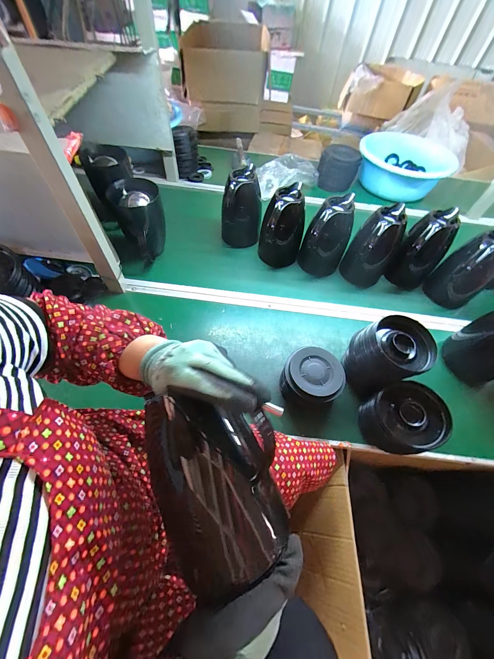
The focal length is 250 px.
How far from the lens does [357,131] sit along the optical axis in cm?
210.9

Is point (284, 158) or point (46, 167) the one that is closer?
point (46, 167)

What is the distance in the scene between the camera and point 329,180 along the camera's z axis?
1.05 meters

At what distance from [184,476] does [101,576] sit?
0.346 ft

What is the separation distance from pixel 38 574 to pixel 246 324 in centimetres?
54.7

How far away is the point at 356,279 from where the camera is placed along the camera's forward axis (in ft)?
2.63

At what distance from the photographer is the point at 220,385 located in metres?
0.23

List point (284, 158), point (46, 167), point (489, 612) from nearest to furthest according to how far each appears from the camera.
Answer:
1. point (46, 167)
2. point (489, 612)
3. point (284, 158)

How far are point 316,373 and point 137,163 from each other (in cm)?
107.0

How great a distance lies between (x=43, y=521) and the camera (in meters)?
0.20

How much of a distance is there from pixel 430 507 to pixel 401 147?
144.9 cm

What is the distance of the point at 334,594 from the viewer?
457 mm

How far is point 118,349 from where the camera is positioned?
319 mm

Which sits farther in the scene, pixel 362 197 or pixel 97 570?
pixel 362 197

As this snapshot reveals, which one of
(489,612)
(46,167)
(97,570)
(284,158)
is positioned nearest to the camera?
(97,570)

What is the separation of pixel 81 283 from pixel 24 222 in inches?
6.84

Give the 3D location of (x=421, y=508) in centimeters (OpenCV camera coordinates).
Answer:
(45.5, 46.8, 66.5)

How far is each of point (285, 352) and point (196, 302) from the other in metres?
0.28

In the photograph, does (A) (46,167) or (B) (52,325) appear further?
(A) (46,167)

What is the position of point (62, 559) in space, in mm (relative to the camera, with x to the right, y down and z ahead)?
(-145, 181, 201)

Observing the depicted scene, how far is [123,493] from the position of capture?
317 mm

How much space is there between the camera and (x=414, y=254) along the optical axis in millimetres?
694

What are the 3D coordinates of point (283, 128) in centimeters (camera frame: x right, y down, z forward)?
(22.1, -120.9, 153.3)
